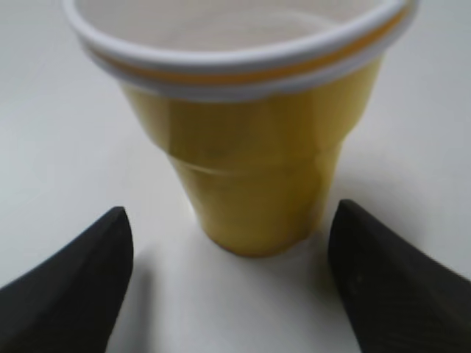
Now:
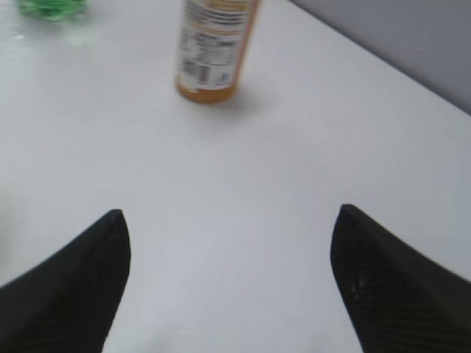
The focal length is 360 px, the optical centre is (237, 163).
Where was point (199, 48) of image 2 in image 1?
out of view
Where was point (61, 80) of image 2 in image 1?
out of view
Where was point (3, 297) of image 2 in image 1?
on the gripper
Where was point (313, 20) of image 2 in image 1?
out of view
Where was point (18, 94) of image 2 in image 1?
out of view
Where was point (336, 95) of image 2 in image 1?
out of view
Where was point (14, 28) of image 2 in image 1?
out of view
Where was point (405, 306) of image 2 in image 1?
on the gripper
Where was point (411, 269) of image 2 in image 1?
on the gripper
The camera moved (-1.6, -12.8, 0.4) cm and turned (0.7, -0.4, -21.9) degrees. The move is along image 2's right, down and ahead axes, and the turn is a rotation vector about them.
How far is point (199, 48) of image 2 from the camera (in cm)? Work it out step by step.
In image 1: out of view, so can't triangulate
Depth by eye ≈ 28.2 cm
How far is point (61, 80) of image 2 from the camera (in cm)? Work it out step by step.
In image 1: out of view, so can't triangulate
Depth by eye ≈ 29.9 cm
